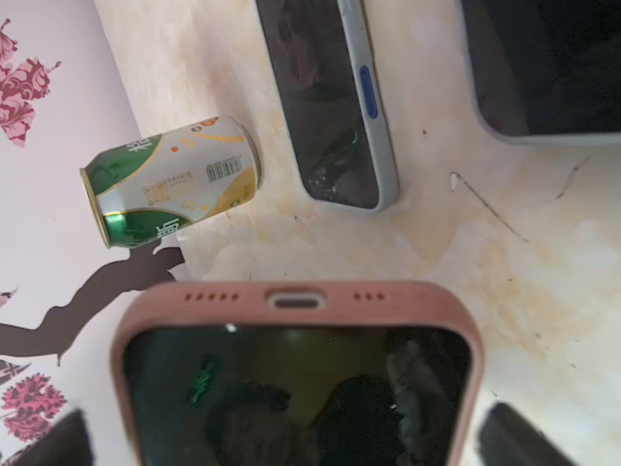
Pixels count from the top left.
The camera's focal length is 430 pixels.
Measuring sideways from the pink-cased phone, which edge of the frame, left or right, could a ruler reach in the shortest distance?
left

Which side should I shove the pink-cased phone from, right or left, so it slides out of the frame across the more distant side edge?
left

